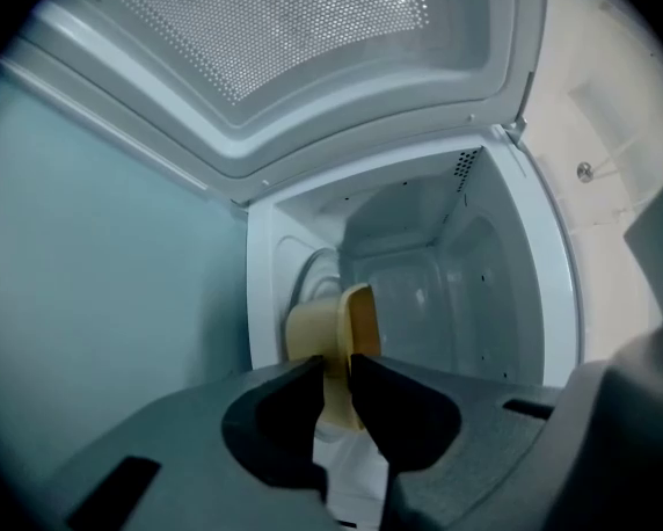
Distance of the point at (x=393, y=215) from the lens? (Unit: centimeters)
About 23.5 cm
From where this photo was taken, how far away is the point at (x=173, y=217)? (Unit: centimeters)
About 10.5 cm
What is the depth value of the point at (x=325, y=159)? (Unit: centimeters)
About 11.3 cm
What is the depth value of the point at (x=202, y=215)? (Unit: centimeters)
About 12.9 cm
Checking: how far is the point at (x=393, y=199) from my camera right now? (Unit: centimeters)
About 19.6 cm
Which lies at a shorter distance from the camera: the point at (x=266, y=173) or the point at (x=482, y=324)?
The point at (x=266, y=173)
Can you measure the point at (x=202, y=215) to the point at (x=393, y=215)? (Unit: centimeters)
About 22.6 cm
